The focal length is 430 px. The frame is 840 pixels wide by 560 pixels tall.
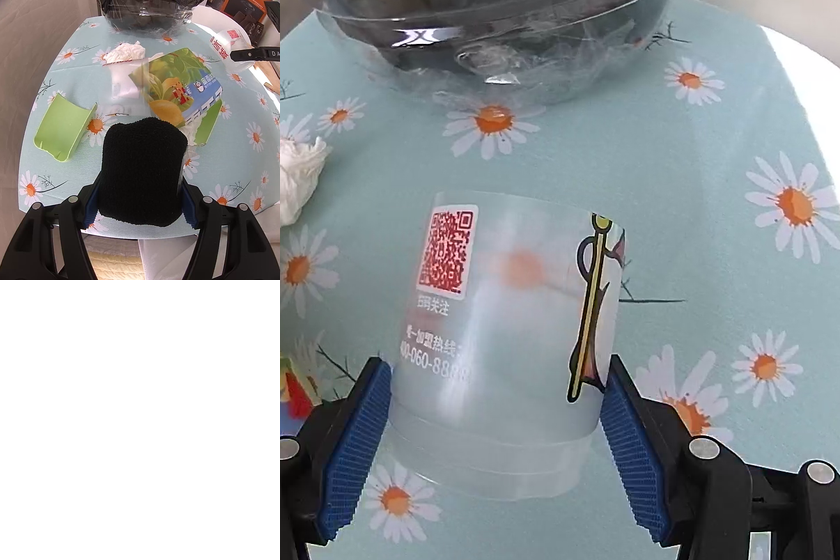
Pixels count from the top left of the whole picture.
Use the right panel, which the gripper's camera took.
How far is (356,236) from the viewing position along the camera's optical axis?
8.74 inches

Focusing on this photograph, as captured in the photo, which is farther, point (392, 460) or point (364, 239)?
point (364, 239)

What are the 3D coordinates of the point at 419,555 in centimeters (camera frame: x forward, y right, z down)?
(16.5, -6.0, 13.3)

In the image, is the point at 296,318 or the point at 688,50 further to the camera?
the point at 688,50

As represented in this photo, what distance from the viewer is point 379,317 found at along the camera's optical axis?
0.21m

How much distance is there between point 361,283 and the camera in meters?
0.21

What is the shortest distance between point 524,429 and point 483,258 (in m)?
0.04

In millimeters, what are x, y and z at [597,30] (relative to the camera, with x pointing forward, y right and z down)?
(186, 23, -122)

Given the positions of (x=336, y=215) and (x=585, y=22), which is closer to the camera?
(x=585, y=22)

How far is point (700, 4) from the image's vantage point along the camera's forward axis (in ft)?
0.90

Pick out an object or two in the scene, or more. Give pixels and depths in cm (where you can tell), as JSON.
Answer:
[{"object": "clear plastic cup", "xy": [516, 324]}, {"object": "light blue daisy cloth", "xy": [802, 129], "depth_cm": 23.0}]

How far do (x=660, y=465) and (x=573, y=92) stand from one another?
0.21 meters

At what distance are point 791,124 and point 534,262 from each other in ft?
0.74

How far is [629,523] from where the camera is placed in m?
0.17

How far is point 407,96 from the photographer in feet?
0.82

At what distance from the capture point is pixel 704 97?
0.24 meters

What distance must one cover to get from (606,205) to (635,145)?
4.3 cm

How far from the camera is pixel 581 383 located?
0.330 ft
